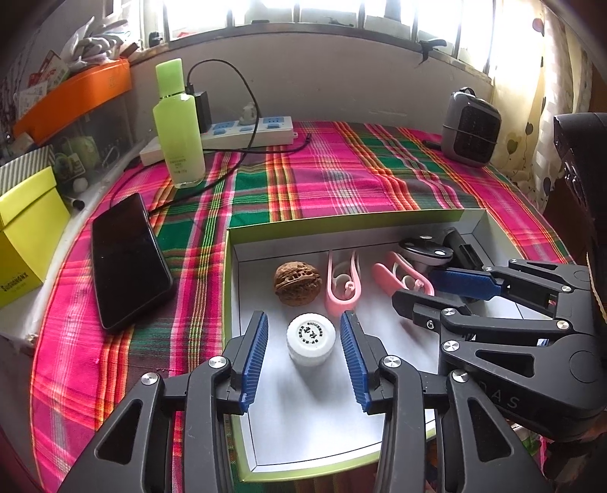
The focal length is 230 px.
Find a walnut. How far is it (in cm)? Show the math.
Location: (298, 283)
Edge pixels: (273, 283), (322, 283)
Span in the image = 322 - 273 = 49 px
Physical span ≈ 3.0 cm
Distance from the camera = focal length · physical span / span in the image = 230 · 3.0 / 49 = 14.1 cm
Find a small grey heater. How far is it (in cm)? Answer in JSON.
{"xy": [470, 129], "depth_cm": 27.9}
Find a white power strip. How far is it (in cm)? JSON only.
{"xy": [247, 131], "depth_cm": 30.0}
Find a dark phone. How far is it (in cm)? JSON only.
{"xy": [129, 262], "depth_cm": 16.1}
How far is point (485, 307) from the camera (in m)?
0.150
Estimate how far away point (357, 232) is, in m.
0.172
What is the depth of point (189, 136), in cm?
21.0
